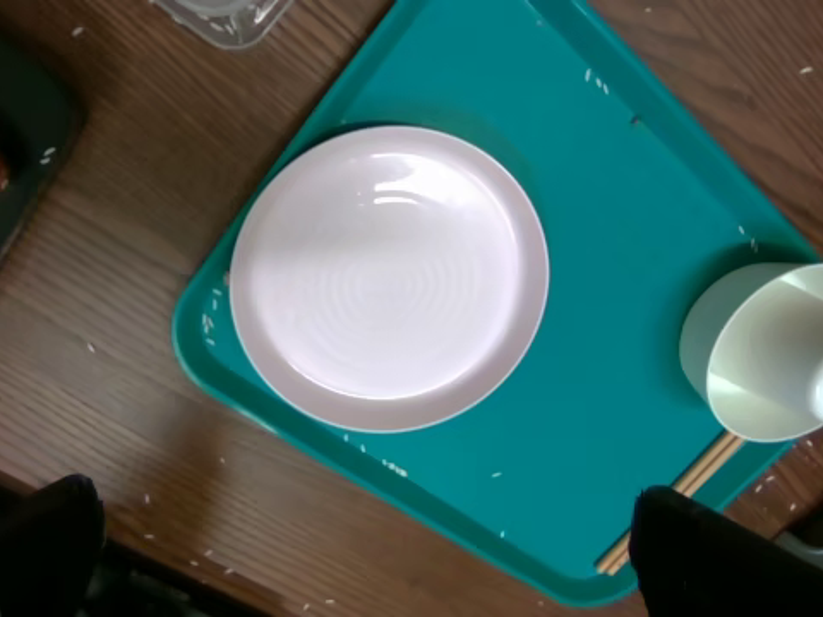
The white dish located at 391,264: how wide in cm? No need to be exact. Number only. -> 19
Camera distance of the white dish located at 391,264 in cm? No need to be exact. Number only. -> 34
